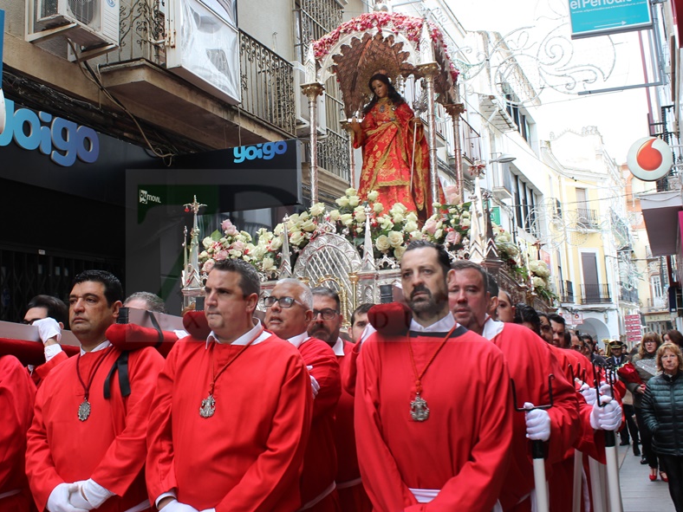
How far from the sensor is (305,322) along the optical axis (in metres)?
4.39

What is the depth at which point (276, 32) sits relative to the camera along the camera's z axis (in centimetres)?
1353

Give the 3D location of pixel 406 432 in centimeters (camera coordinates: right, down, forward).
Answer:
(26, 70, 311)

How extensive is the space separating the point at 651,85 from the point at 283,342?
19.9 ft

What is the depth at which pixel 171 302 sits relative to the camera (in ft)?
34.1

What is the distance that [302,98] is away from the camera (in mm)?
13141

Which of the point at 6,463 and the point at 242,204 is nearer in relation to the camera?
the point at 6,463

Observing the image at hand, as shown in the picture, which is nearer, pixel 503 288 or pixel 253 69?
pixel 503 288

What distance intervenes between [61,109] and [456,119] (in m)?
4.57

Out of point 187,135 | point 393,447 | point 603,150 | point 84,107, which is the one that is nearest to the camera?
point 393,447

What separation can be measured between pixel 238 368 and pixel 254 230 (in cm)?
933

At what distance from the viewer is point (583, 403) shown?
15.2 ft

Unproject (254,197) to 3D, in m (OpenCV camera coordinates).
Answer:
(-1.12, -0.76, 10.01)

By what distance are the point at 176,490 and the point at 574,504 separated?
86.1 inches

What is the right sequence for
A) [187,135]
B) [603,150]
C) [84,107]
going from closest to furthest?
[84,107], [187,135], [603,150]

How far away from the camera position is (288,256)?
6980 millimetres

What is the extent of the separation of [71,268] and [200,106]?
266 cm

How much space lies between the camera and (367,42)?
359 inches

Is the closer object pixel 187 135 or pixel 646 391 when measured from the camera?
pixel 646 391

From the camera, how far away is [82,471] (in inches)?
138

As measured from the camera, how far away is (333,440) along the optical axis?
12.7ft

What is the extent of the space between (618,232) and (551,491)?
14.4m

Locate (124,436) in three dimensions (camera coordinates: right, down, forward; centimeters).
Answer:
(-97, 81, 347)
